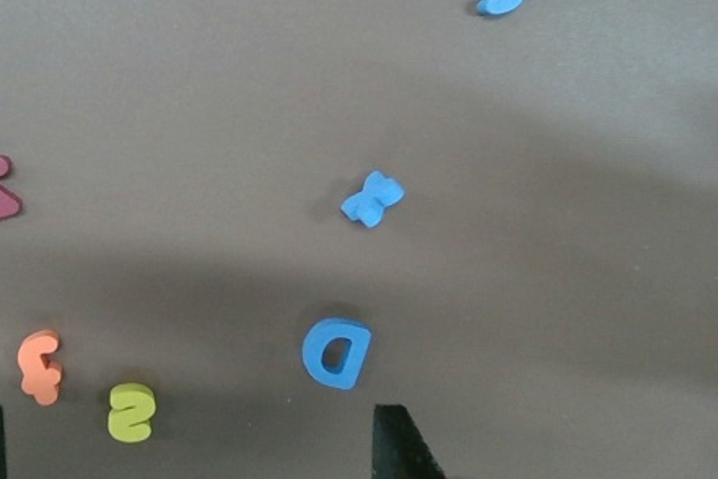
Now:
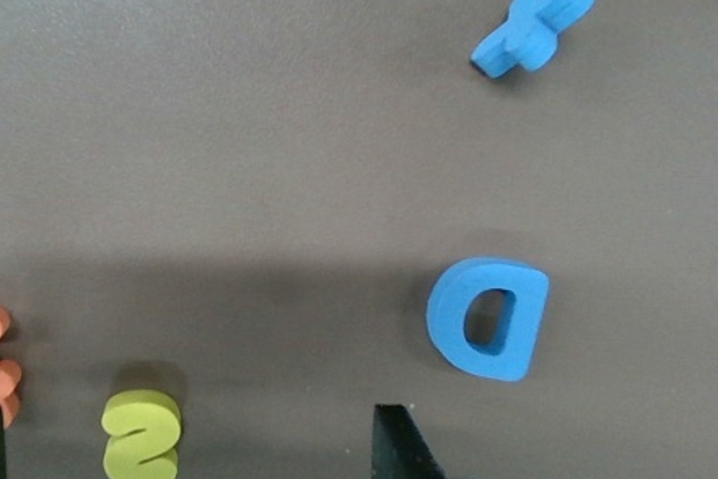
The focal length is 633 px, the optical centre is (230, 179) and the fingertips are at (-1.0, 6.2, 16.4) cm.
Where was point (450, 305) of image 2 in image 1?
[316, 344]
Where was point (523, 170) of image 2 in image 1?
[364, 271]
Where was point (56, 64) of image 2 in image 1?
[105, 190]
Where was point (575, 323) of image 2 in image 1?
[385, 358]
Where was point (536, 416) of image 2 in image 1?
[358, 410]
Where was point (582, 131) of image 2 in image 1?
[398, 251]
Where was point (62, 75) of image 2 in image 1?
[107, 197]
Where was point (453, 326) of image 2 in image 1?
[316, 356]
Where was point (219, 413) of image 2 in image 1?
[179, 397]
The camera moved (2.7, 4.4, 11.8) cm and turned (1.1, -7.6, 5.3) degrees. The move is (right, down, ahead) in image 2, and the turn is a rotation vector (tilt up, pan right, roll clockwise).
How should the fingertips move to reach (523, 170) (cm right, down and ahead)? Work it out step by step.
In image 1: (364, 271)
Lens distortion: small
With the camera's turn undone = (364, 271) rotated by (-1.1, 7.6, -5.3) degrees = (464, 270)
Disparity in y = 270 - 170 = 100 px
Pixels from centre = 270 - 179 = 91 px
Depth = (focal length × move down - pixels from centre × move ahead) / disparity = (633 × 4.4 - 91 × 11.8) / 100 = (2785.2 - 1073.8) / 100 = 1711.4 / 100 = 17.1 cm
Right of the camera = (x - centre x) × depth / focal length = (523 - 230) × 17.1 / 633 = 7.9 cm
Down from the camera = (y - centre y) × depth / focal length = (170 - 179) × 17.1 / 633 = -0.2 cm
Offset = (right, down, depth) - fingertips = (7.9, -0.2, 17.1) - (-1.0, 6.2, 16.4) = (8.9, -6.4, 0.7) cm
If I closed now, would that point be between the fingertips? no
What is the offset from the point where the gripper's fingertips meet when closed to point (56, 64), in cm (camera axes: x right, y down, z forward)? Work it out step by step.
In image 1: (105, 190)
Lens distortion: small
With the camera's turn undone = (105, 190) rotated by (-1.1, 7.6, -5.3) degrees = (192, 209)
Disparity in y = 209 - 64 = 145 px
Pixels from centre = 209 - 179 = 30 px
Depth = (focal length × move down - pixels from centre × move ahead) / disparity = (633 × 4.4 - 30 × 11.8) / 145 = (2785.2 - 354) / 145 = 2431.2 / 145 = 16.8 cm
Right of the camera = (x - centre x) × depth / focal length = (56 - 230) × 16.8 / 633 = -4.6 cm
Down from the camera = (y - centre y) × depth / focal length = (64 - 179) × 16.8 / 633 = -3.1 cm
Offset = (right, down, depth) - fingertips = (-4.6, -3.1, 16.8) - (-1.0, 6.2, 16.4) = (-3.6, -9.3, 0.4) cm
If I closed now, would that point be between the fingertips? no
